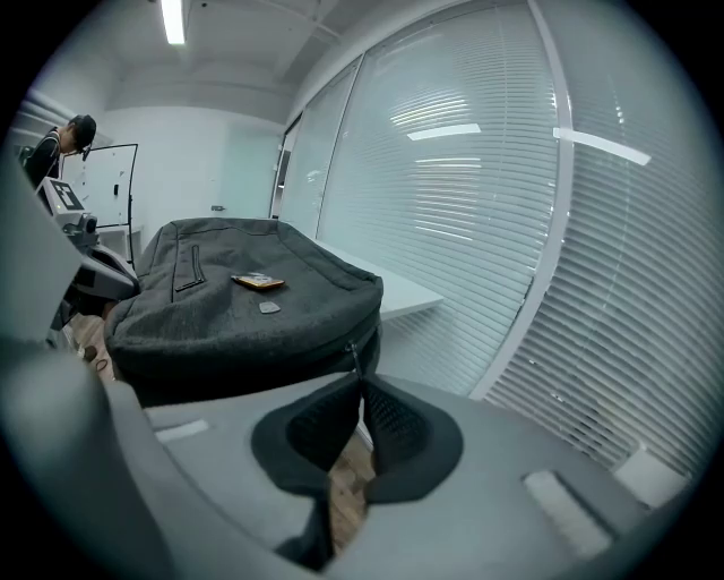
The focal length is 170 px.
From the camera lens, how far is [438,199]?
482 millimetres

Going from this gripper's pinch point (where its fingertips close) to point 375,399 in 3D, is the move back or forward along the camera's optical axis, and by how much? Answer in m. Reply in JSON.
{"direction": "back", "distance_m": 0.019}

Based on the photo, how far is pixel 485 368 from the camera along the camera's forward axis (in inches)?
15.25

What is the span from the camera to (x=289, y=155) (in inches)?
85.32

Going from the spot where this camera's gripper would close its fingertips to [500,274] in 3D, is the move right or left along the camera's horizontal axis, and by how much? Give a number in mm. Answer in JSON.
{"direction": "right", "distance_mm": 353}

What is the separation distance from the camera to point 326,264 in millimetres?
299

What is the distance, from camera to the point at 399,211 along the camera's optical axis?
0.597 m

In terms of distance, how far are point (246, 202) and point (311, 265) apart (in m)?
2.869

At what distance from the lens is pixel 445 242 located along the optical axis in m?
0.481

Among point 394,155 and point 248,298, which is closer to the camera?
point 248,298

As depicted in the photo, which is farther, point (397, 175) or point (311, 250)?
point (397, 175)

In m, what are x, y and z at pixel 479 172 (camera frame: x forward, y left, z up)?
(0.376, -0.324, 0.329)

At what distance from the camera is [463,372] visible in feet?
1.437

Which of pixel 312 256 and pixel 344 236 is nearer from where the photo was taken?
pixel 312 256

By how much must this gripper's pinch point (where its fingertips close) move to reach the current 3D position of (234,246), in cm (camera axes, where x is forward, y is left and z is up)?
(15.9, 23.3, 13.1)

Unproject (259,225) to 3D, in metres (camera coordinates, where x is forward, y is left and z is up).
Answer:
(0.366, 0.258, 0.154)

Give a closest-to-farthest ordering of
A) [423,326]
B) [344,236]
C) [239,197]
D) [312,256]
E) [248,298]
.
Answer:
[248,298] < [312,256] < [423,326] < [344,236] < [239,197]

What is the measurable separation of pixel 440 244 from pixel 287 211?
5.443ft

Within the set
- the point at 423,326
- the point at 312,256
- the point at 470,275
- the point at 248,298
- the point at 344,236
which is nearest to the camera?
the point at 248,298

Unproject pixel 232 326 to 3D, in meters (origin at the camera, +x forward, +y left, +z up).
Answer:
(0.122, 0.112, -0.032)

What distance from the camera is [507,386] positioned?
331 mm

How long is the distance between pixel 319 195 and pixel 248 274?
101.9 cm

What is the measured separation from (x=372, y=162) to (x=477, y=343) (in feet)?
2.711

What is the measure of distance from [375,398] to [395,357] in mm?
594

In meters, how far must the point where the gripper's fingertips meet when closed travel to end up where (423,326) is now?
0.486

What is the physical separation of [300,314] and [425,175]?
59.9 cm

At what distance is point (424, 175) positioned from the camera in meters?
0.505
